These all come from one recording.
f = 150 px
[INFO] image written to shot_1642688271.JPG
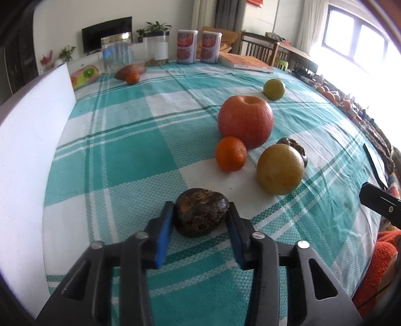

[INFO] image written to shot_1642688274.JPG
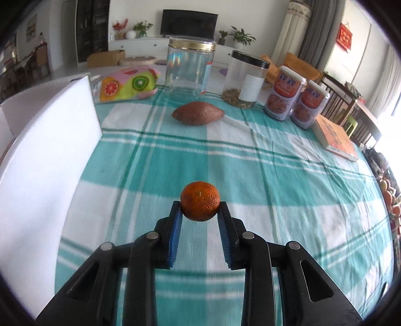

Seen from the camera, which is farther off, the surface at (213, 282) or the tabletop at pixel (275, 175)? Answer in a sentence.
Checking the surface at (213, 282) against the tabletop at pixel (275, 175), the farther from the camera turns out to be the tabletop at pixel (275, 175).
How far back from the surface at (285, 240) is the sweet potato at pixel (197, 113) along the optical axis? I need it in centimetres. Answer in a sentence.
From the viewpoint, the sweet potato at pixel (197, 113) is farther than the surface at (285, 240) by approximately 6.9 cm.
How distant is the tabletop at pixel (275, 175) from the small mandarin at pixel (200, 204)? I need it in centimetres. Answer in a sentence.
The distance separating the small mandarin at pixel (200, 204) and the tabletop at pixel (275, 175) is roughly 15.3 cm.
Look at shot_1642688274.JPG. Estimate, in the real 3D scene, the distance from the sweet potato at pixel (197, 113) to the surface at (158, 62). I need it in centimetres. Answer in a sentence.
The distance from the sweet potato at pixel (197, 113) to the surface at (158, 62) is 232.7 cm.
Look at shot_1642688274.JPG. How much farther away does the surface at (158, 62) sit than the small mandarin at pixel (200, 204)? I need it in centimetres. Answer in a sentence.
Along the optical axis, the surface at (158, 62) is offset behind the small mandarin at pixel (200, 204) by 180.0 cm.
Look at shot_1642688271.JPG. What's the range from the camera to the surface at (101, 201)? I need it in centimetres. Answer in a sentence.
From where the picture was taken, the surface at (101, 201) is about 12.0 cm away.
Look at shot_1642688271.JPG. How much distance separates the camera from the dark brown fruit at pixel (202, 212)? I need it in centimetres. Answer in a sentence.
The estimated depth of the dark brown fruit at pixel (202, 212) from the camera is 10.1 cm.
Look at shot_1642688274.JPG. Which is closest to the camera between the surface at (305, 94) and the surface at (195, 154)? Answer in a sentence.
Between the surface at (305, 94) and the surface at (195, 154), the one more in the foreground is the surface at (195, 154).
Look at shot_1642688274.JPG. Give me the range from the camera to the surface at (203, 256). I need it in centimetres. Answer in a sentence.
The surface at (203, 256) appears at a camera distance of 12.8 cm.
